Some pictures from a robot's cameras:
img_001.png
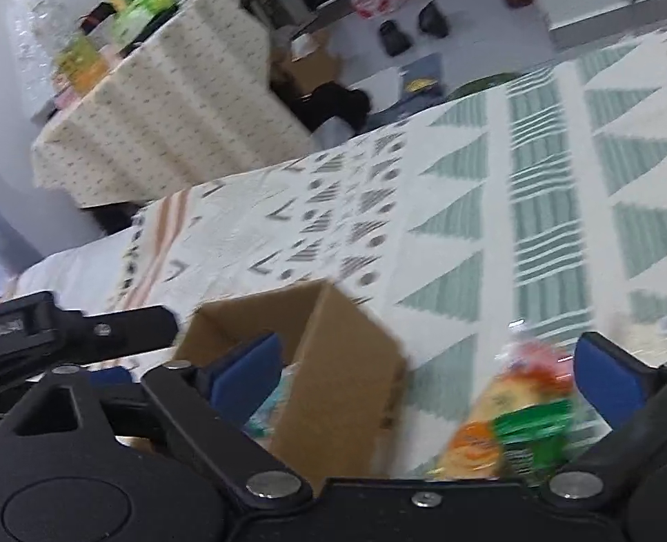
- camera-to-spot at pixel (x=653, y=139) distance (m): 0.347
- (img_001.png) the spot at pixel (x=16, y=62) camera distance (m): 1.520
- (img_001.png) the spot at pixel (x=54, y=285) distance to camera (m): 1.044
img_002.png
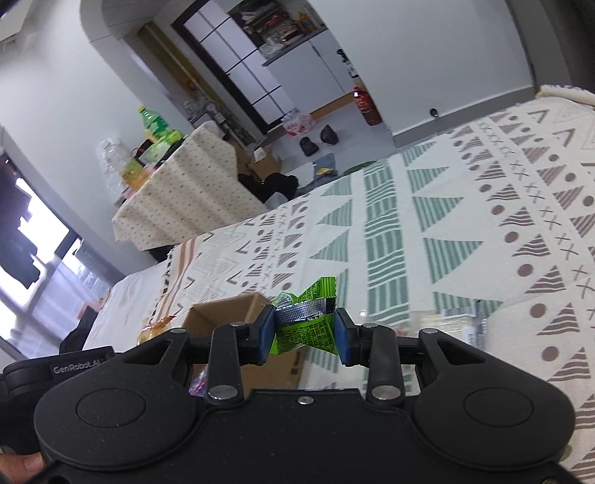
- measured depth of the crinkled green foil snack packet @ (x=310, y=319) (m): 0.126
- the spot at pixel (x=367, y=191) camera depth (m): 0.479
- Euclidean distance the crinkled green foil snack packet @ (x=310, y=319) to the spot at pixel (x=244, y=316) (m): 0.228
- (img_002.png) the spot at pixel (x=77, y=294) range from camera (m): 2.072
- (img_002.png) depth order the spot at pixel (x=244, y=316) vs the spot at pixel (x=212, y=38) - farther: spot at pixel (x=212, y=38)
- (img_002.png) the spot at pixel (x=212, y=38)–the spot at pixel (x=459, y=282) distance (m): 3.436
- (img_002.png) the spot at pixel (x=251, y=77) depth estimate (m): 2.751
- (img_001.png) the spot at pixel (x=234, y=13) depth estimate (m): 0.943
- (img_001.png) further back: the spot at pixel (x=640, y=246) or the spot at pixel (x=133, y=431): spot at pixel (x=640, y=246)
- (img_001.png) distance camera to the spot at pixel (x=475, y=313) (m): 0.365
